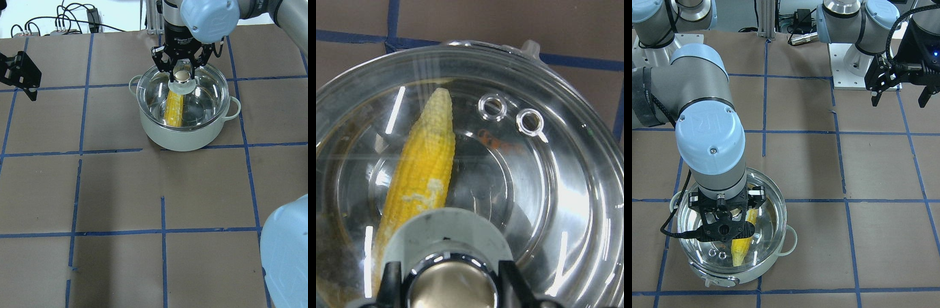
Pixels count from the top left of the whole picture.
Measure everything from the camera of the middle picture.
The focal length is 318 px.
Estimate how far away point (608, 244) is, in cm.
21.1
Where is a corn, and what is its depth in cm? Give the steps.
Position in the image: (425, 178)
Edge pixels: (391, 181), (445, 199)
Span in the image = √((445 − 391)² + (199 − 181)²) = 57 px
True span ≈ 4.4 cm
Distance from the camera = focal length × true span / span in the image = 318 × 4.4 / 57 = 24.5 cm
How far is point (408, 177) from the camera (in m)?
0.236
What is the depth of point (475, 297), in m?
0.137
